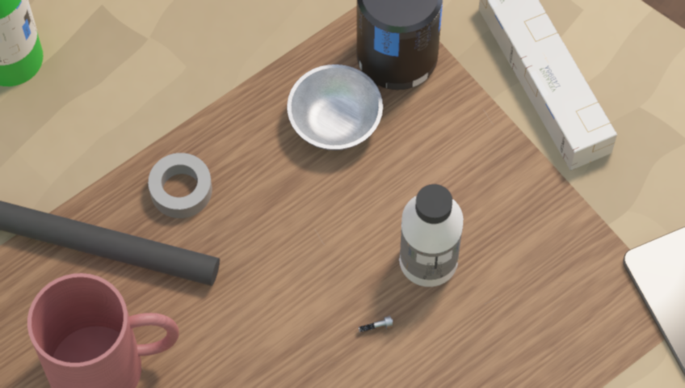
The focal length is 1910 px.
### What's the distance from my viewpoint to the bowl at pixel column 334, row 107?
5.6 ft

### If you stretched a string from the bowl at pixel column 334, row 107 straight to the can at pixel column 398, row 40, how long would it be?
0.3 ft

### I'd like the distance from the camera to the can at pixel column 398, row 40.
5.4 ft

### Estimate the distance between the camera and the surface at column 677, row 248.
5.4 ft

